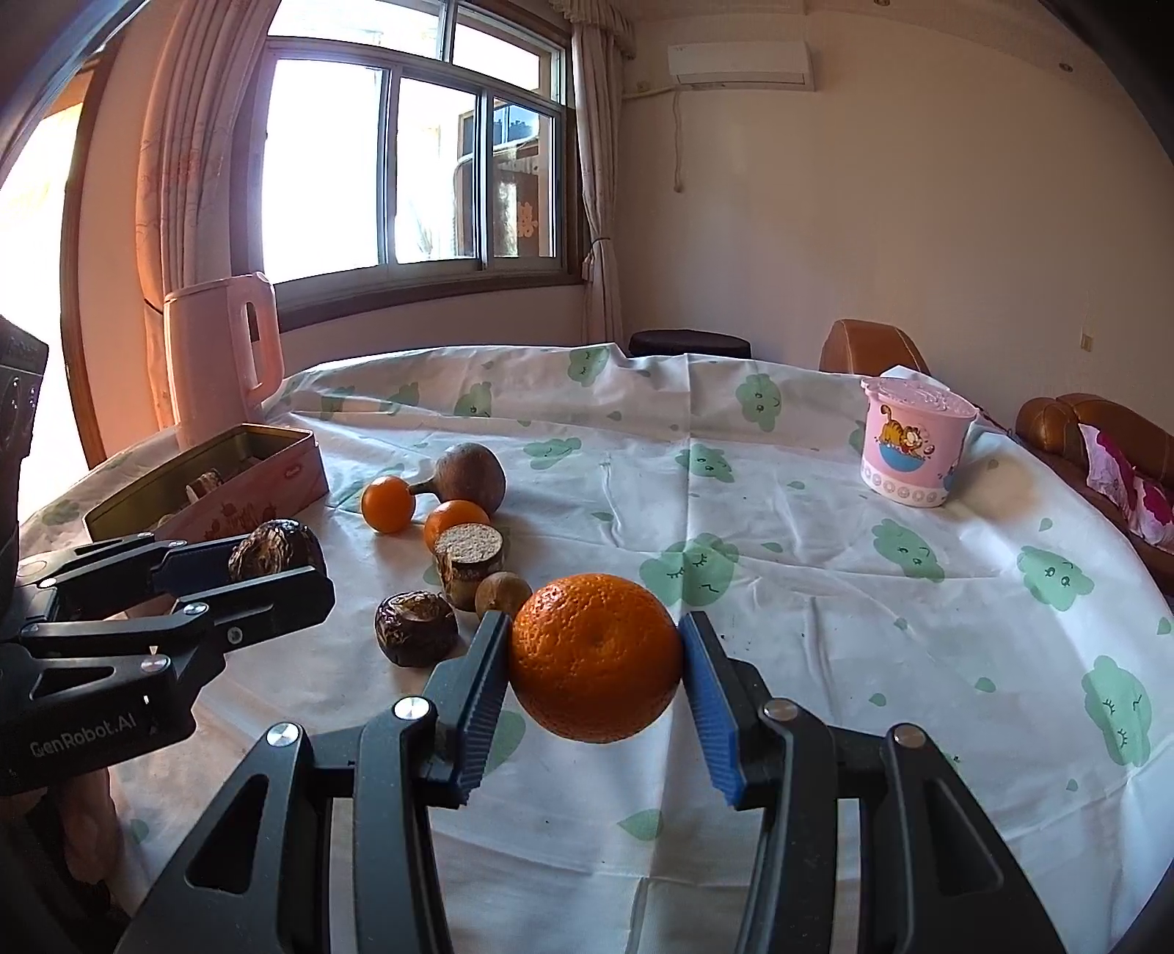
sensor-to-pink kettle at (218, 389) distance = 39.7 centimeters
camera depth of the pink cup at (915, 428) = 26.4 centimeters
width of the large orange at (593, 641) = 4.2 centimeters
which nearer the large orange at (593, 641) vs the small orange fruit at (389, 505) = the large orange
